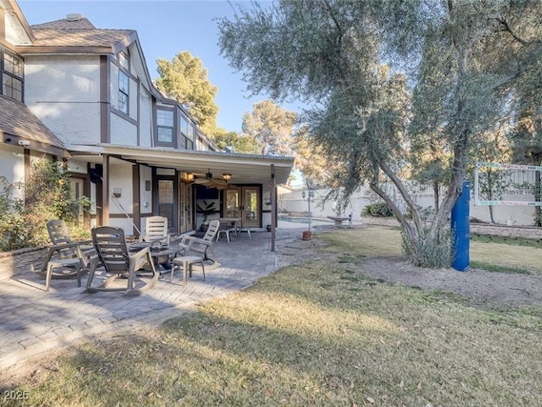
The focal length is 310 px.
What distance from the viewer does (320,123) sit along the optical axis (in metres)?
6.93

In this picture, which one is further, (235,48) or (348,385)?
(235,48)

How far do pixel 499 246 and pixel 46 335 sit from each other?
1266cm

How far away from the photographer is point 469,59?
665 centimetres

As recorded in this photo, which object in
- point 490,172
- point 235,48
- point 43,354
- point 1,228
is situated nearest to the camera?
point 43,354

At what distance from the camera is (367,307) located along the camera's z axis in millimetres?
4521

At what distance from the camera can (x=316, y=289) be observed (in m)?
5.44

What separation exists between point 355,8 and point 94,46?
294 inches

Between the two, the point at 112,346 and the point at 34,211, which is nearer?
the point at 112,346

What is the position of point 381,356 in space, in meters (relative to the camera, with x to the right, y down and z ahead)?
(1.15, 1.58, 3.14)

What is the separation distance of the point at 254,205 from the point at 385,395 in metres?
14.2

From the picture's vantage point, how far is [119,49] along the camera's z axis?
382 inches

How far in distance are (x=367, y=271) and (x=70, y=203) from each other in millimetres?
7587

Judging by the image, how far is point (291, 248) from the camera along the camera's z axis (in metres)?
10.3

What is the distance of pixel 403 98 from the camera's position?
6259 mm

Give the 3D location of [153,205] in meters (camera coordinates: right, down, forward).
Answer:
(-4.34, 0.07, 11.50)

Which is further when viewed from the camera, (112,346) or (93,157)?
(93,157)

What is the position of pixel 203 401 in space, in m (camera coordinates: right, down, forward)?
(-0.55, 1.61, 2.51)

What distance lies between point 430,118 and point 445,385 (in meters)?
4.81

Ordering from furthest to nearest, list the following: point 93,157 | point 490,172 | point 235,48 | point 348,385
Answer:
1. point 490,172
2. point 93,157
3. point 235,48
4. point 348,385

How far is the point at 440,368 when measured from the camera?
290 centimetres

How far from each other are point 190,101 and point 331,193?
19.8m

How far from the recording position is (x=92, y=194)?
10437mm
